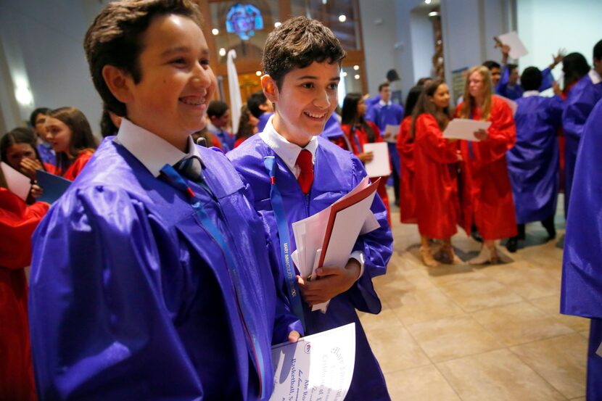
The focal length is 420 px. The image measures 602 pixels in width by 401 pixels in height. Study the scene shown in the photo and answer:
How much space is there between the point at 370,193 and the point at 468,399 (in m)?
1.62

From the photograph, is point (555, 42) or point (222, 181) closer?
point (222, 181)

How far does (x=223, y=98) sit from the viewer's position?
9641 millimetres

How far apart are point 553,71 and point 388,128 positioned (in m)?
3.26

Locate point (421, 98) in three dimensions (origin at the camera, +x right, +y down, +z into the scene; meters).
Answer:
(1.10, -0.93, 3.85)

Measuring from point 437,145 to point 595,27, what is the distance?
15.1 feet

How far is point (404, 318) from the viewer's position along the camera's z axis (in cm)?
303

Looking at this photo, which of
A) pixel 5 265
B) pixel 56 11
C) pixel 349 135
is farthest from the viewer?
pixel 56 11

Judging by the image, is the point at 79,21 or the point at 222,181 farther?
the point at 79,21

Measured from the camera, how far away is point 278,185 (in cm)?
123

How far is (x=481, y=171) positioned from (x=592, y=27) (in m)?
4.34

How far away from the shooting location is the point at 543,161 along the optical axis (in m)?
4.35

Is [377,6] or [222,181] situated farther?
[377,6]

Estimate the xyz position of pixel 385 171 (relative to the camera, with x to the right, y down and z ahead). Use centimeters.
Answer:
(72, -25, 359)

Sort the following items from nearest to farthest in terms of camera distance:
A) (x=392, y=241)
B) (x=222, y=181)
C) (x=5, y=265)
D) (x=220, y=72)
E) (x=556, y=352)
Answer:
(x=222, y=181), (x=392, y=241), (x=5, y=265), (x=556, y=352), (x=220, y=72)

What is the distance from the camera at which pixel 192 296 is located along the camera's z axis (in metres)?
0.71

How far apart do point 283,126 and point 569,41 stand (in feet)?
23.1

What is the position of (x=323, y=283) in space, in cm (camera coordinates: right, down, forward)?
(6, 22, 112)

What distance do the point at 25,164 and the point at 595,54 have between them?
449cm

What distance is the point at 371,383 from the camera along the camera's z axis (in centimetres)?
128

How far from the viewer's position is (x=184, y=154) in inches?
31.2

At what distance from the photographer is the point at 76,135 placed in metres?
2.47

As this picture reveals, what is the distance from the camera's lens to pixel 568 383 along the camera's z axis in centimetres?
214
